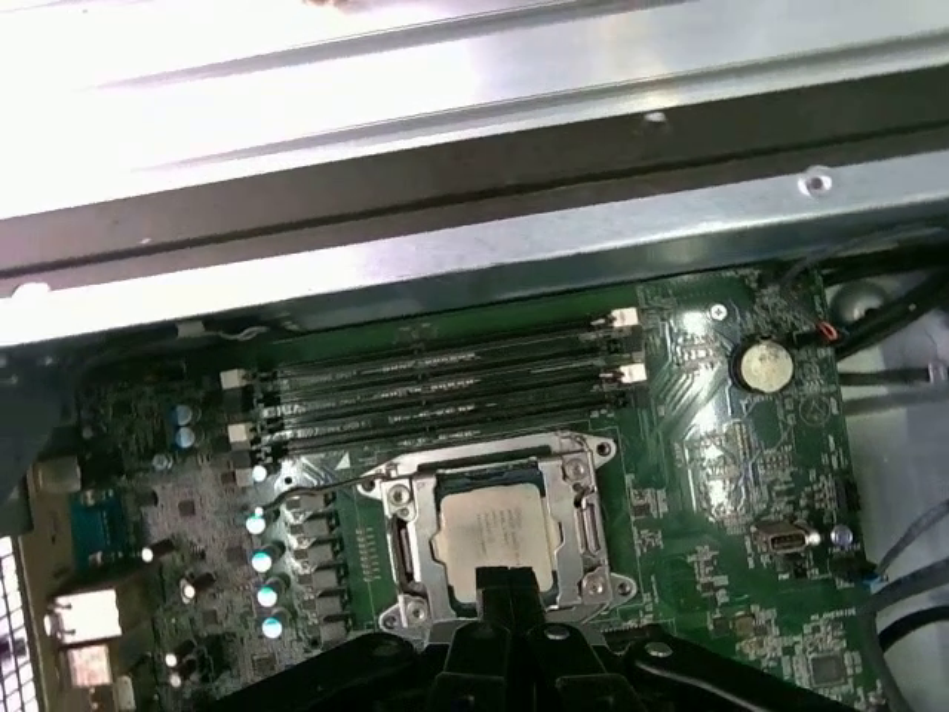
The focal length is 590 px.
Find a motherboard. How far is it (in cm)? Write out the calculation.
Location: (627, 441)
Opposite edges: (77, 563), (853, 483)
Size in the image = sqrt((853 - 77)^2 + (563 - 483)^2) = 780 px
Actual size ≈ 30.2 cm
Depth = focal length * actual size / size in the image = 590 * 30.2 / 780 = 22.8 cm
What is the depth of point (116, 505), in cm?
23.5
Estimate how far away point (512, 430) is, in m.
0.23
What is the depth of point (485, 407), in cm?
23.2
